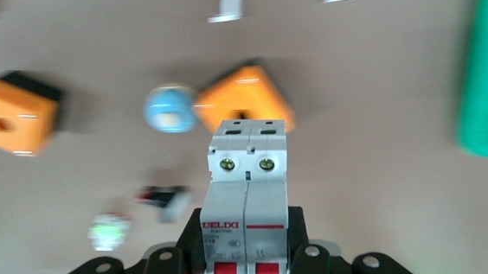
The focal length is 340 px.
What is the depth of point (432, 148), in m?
0.454
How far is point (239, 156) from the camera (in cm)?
15.0
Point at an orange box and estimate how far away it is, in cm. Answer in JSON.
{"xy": [23, 103], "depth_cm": 39.5}
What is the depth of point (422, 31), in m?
0.382
